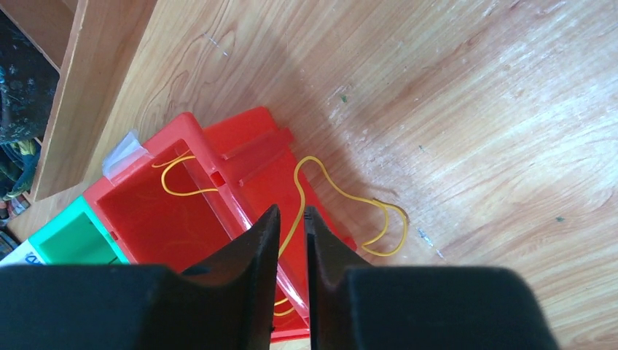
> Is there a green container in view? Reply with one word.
Yes
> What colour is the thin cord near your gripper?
The cord is yellow.
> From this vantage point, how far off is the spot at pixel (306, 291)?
Around 6.4 inches
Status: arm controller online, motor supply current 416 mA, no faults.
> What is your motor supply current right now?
My motor supply current is 416 mA.
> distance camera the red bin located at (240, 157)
Around 6.3 inches
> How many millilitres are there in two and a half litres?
2,500 millilitres
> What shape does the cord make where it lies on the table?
It makes a curved, looping line.
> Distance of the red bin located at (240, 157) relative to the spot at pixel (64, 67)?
Around 6.0 inches
